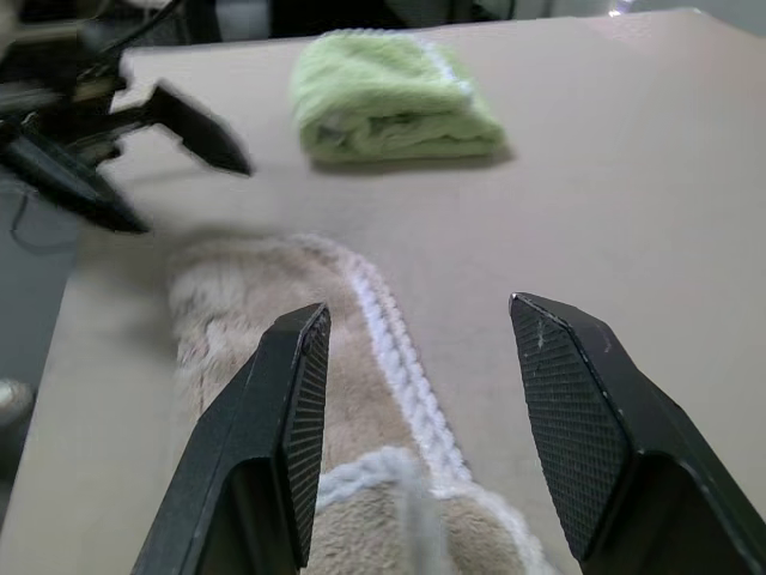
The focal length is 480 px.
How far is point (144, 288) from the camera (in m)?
0.27
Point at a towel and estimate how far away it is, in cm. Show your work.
Position in the image: (381, 95)
Opposite edges: (292, 99), (475, 90)
Apparent size = √((475 - 292)² + (99 - 90)²) = 183 px
Actual size ≈ 13.7 cm
Depth = focal length × actual size / apparent size = 480 × 13.7 / 183 = 35.9 cm
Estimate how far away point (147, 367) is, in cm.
22.6
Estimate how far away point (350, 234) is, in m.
0.31
